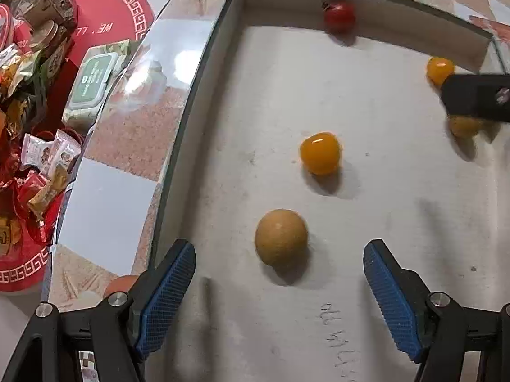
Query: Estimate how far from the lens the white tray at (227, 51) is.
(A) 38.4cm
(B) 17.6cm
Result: (B)
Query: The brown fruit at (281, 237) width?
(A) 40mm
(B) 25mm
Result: (B)
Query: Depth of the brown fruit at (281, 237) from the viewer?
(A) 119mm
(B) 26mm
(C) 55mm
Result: (A)
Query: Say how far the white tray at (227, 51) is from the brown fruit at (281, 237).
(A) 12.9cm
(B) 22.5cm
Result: (A)
